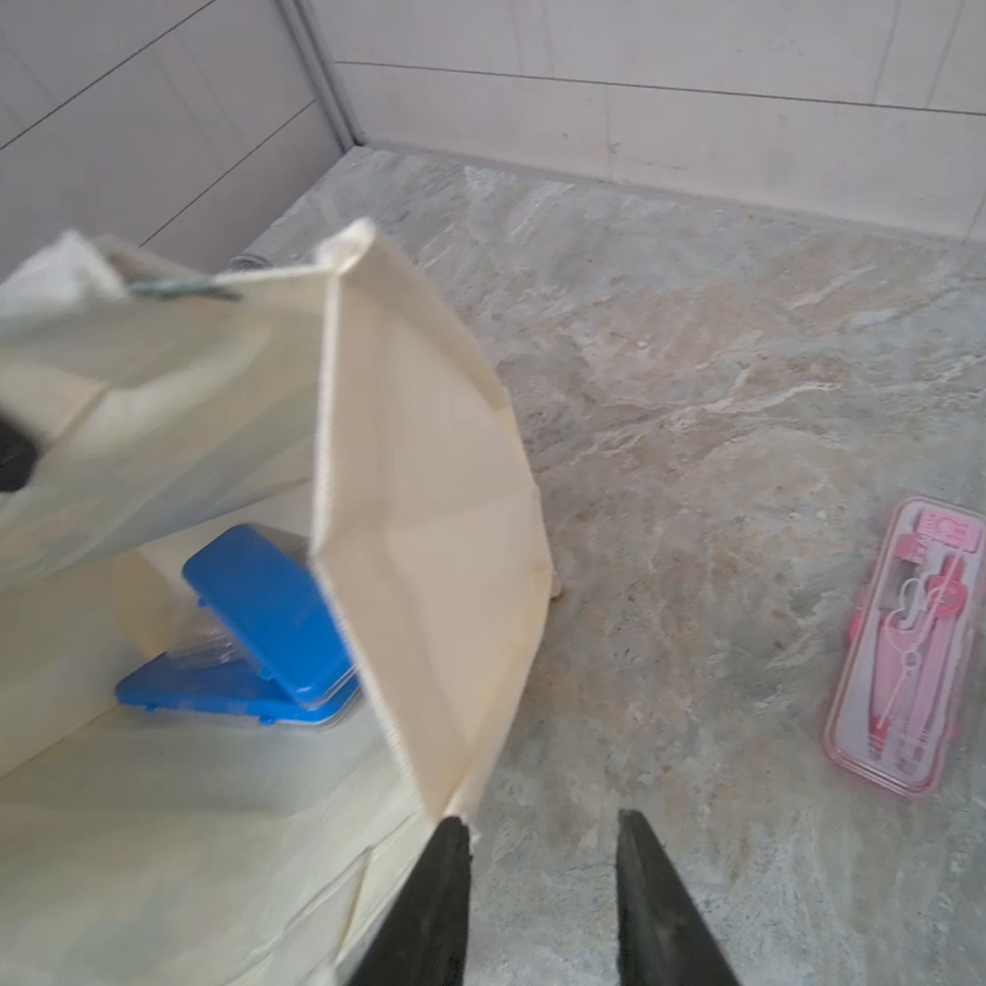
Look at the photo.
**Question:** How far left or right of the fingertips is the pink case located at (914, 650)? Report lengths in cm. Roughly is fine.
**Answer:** right: 21 cm

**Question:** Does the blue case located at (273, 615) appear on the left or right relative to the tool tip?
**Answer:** left

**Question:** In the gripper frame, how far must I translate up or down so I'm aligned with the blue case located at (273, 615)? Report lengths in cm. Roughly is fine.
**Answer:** down: 10 cm

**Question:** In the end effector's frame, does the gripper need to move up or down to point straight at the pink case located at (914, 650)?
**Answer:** down

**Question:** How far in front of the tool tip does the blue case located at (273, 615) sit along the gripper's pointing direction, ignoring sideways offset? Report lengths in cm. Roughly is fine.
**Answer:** 19 cm

